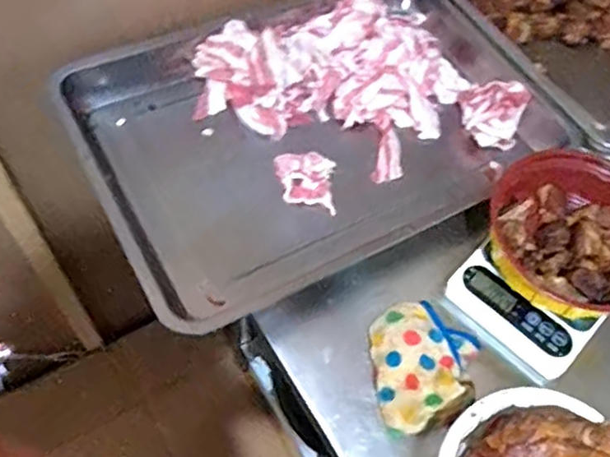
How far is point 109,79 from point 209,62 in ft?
0.357

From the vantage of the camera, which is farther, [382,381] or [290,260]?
[290,260]

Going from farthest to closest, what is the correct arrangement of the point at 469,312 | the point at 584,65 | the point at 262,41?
the point at 584,65, the point at 262,41, the point at 469,312

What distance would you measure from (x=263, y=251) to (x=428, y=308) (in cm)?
17.0

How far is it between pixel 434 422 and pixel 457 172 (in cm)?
28.3

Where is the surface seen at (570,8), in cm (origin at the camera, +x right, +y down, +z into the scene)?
(34.9, -28.9, 81.9)

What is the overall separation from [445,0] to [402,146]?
0.236 meters

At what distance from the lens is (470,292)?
617 mm

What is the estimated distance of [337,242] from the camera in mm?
633

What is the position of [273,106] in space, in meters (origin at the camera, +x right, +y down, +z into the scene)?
(-0.034, -0.135, 0.703)

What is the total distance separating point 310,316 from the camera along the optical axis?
1.919ft

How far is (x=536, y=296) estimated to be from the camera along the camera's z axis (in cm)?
57.8

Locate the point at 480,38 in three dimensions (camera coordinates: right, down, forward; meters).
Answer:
(0.223, -0.242, 0.797)

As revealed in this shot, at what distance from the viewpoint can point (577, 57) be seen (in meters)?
0.793

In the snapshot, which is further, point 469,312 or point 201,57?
point 201,57

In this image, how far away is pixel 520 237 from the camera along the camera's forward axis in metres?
0.594

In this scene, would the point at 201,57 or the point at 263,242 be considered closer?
the point at 263,242

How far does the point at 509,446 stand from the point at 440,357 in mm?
120

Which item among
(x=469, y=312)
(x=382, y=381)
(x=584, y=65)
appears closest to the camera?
(x=382, y=381)

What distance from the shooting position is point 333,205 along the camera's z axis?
0.654 m

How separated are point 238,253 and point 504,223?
0.259 metres

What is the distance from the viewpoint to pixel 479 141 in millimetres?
712

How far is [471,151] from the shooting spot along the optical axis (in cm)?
71.5
